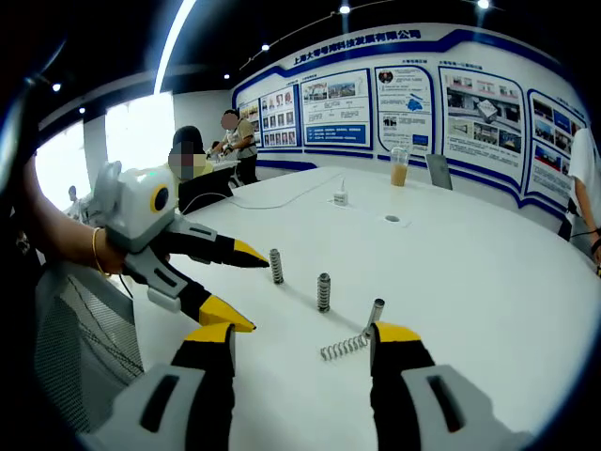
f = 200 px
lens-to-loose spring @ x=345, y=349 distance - 18.4 cm.
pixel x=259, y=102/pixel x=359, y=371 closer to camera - Pixel x=359, y=371.
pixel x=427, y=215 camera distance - 50.6 cm.
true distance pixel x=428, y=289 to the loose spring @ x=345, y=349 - 17.0 cm.
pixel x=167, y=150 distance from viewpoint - 328.6 cm.
